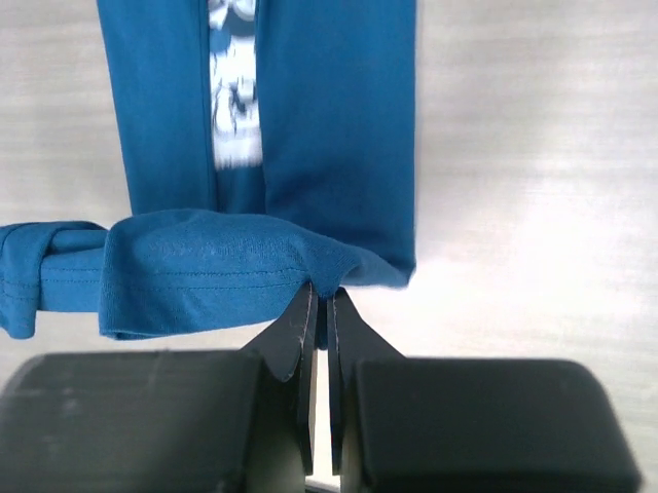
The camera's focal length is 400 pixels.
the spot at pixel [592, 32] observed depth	21.4cm
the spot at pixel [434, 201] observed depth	26.2cm
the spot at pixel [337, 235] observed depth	28.1cm
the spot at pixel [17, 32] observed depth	31.7cm
